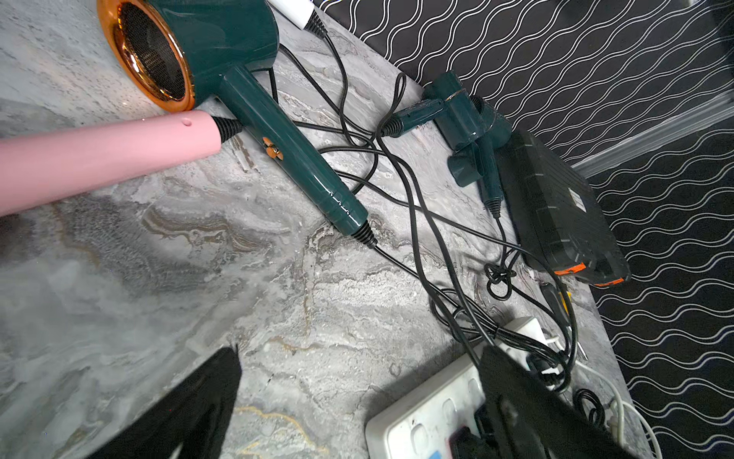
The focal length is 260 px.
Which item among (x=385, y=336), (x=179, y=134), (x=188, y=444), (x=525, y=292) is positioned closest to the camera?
(x=188, y=444)

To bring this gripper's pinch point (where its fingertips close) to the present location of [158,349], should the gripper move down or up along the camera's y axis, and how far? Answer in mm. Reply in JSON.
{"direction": "down", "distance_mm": 25}

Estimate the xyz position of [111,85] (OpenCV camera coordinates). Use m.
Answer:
(-0.191, -0.093, 0.195)

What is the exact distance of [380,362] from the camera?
9.27 inches

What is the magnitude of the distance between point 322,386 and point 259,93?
228mm

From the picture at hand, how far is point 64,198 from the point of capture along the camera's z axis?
156 millimetres

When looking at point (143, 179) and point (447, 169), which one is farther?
point (447, 169)

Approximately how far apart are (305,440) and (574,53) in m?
0.711

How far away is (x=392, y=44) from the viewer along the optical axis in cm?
48.8

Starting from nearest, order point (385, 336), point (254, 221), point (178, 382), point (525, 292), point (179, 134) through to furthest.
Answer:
1. point (178, 382)
2. point (179, 134)
3. point (254, 221)
4. point (385, 336)
5. point (525, 292)

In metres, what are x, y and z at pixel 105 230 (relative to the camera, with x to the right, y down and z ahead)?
(-0.162, 0.008, 0.162)

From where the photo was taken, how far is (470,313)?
0.944 ft

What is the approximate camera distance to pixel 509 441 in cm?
8.0

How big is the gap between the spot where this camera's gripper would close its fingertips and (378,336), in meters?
0.160

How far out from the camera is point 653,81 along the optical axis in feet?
1.767

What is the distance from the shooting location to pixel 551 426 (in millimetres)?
62

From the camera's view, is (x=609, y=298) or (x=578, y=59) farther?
(x=609, y=298)

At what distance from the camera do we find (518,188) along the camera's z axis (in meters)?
0.504

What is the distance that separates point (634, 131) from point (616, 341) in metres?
0.486

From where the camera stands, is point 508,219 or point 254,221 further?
point 508,219

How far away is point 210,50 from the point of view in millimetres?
193

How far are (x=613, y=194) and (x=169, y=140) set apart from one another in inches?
37.71

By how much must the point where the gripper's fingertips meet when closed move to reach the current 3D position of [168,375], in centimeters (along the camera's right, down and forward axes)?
(-11.6, 3.9, 5.9)

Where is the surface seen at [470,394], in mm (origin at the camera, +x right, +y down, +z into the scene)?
(103, 157, 242)

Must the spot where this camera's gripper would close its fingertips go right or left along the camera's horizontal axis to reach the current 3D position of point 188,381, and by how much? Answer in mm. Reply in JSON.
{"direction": "left", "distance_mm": 51}

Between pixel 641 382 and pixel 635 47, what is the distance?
648 millimetres

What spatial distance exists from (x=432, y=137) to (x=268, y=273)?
36.4cm
